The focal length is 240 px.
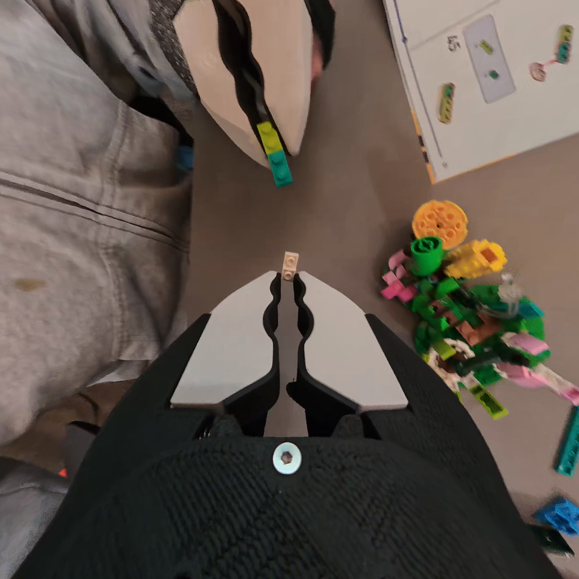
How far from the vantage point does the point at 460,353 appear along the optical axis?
161mm

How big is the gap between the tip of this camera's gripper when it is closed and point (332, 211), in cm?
9.0

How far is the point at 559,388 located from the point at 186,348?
0.629 feet

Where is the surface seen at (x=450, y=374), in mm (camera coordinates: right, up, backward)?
(109, -58, -164)

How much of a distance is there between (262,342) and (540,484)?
235mm

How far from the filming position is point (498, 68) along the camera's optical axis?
164mm

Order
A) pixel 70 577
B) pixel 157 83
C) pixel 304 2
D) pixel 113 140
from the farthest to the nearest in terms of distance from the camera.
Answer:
1. pixel 157 83
2. pixel 113 140
3. pixel 304 2
4. pixel 70 577

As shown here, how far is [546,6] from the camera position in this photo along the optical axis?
0.154 meters

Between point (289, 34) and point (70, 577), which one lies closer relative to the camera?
point (70, 577)

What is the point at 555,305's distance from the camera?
16.2 centimetres

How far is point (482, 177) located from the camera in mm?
170

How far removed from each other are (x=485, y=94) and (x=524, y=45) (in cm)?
3.3

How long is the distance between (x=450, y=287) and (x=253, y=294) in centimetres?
12.9

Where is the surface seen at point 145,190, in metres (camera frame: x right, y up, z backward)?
(-0.150, 0.103, -0.254)

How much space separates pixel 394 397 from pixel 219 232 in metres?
0.215

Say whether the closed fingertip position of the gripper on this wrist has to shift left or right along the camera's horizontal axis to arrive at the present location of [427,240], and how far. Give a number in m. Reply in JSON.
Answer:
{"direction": "right", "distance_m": 0.078}

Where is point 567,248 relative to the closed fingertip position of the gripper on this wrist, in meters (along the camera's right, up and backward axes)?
(0.181, 0.018, -0.014)

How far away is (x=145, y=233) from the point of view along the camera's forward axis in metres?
0.257

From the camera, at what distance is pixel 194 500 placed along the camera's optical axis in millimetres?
44

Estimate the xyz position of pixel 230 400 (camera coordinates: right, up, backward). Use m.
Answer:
(-0.016, -0.030, -0.065)

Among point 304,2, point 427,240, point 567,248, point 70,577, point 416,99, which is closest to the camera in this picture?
point 70,577

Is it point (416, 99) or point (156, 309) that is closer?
point (416, 99)

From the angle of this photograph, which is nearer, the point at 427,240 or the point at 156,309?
the point at 427,240

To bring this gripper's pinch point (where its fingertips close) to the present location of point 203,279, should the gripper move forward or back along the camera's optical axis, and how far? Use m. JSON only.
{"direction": "forward", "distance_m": 0.102}

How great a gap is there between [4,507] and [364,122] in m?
0.426

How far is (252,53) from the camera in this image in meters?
0.109

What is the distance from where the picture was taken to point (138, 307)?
0.849 ft
